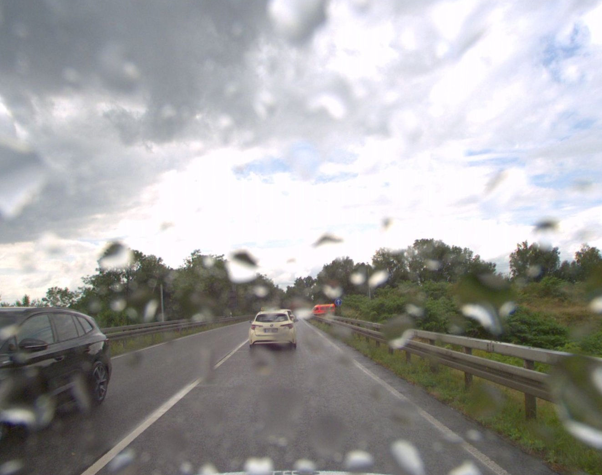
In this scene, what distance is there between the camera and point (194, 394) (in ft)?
24.7

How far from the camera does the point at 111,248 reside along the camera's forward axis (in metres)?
66.0

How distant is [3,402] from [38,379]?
22.4 inches

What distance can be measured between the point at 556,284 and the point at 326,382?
210 ft

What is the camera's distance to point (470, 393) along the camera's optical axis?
6961 mm

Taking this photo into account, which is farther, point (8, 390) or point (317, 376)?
point (317, 376)

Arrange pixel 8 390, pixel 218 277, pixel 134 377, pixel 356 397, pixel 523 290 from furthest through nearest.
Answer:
1. pixel 523 290
2. pixel 218 277
3. pixel 134 377
4. pixel 356 397
5. pixel 8 390

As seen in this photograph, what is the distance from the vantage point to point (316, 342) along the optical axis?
18697 millimetres

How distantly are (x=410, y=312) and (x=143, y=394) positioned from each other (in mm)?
20247

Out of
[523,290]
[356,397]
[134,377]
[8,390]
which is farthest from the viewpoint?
[523,290]

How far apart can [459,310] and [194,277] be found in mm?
28578

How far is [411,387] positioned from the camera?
25.8 feet

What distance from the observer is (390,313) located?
26.0m

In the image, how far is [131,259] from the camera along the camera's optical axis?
63024 millimetres

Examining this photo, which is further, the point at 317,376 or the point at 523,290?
the point at 523,290

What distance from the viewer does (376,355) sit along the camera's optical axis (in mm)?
12614

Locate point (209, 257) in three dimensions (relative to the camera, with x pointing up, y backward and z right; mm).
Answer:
(-2863, -61741, -13171)

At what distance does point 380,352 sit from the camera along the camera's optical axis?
13466mm

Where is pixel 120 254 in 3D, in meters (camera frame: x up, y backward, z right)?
(-2.54, -64.42, -26.97)

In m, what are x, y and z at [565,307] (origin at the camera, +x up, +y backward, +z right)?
(-8.87, -56.91, 33.13)

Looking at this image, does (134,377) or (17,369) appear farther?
(134,377)

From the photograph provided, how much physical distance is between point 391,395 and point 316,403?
4.59ft

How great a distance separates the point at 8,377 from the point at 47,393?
579 millimetres
